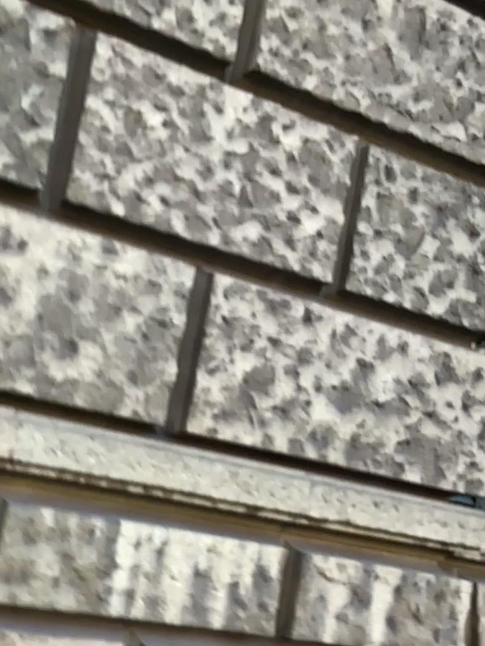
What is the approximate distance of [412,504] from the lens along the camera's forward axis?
314 cm

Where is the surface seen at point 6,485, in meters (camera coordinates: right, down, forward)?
(-0.59, 0.40, 2.53)

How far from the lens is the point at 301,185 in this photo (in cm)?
301

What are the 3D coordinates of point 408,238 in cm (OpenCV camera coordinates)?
(50, -25, 318)

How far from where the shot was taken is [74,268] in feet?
8.65

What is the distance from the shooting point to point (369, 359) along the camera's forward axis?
3068mm

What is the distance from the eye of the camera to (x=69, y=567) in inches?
101

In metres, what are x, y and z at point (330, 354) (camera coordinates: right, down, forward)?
(0.25, 0.09, 3.00)

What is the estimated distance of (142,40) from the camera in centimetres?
280

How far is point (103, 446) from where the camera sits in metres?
2.64

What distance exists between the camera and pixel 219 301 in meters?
2.84

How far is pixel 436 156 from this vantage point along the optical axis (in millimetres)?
3267
